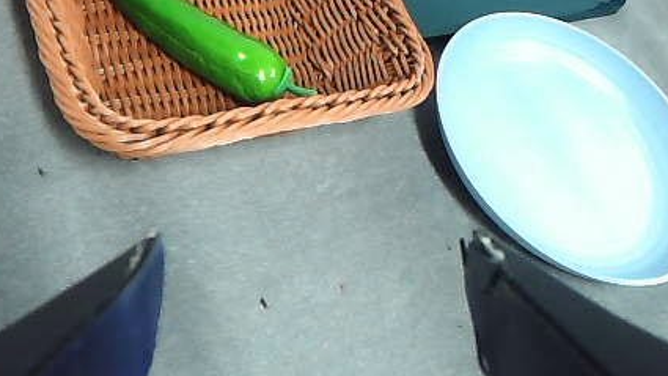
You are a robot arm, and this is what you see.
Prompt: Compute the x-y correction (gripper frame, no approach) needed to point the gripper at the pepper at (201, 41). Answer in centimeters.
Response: Move 5.8 cm left and 2.1 cm down.

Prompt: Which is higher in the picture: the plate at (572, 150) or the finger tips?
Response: The plate at (572, 150) is higher in the picture.

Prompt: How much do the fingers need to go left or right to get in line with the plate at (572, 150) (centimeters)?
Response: 16.7 cm right, approximately.

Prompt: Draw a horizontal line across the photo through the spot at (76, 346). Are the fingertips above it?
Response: Yes.

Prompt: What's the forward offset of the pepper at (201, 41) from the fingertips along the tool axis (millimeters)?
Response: I'd say 236 mm.

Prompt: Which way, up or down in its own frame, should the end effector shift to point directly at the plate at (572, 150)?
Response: You'd move down.

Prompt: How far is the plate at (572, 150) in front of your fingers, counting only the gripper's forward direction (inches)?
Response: 12.4 in along the approach axis.

